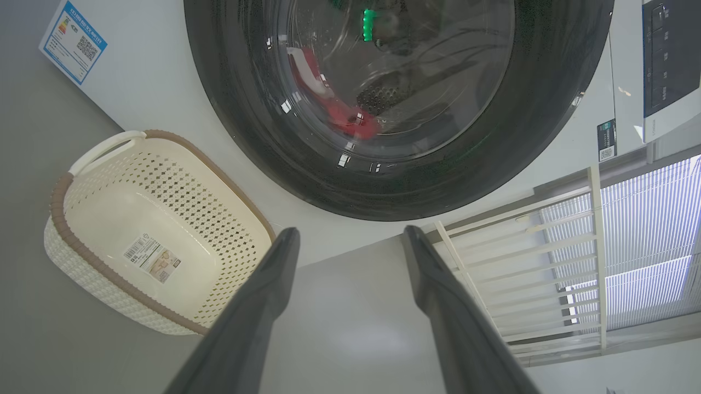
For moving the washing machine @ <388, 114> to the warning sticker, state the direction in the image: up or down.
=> Down.
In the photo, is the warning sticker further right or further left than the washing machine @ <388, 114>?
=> Left.
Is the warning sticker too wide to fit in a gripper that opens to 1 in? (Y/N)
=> Y.
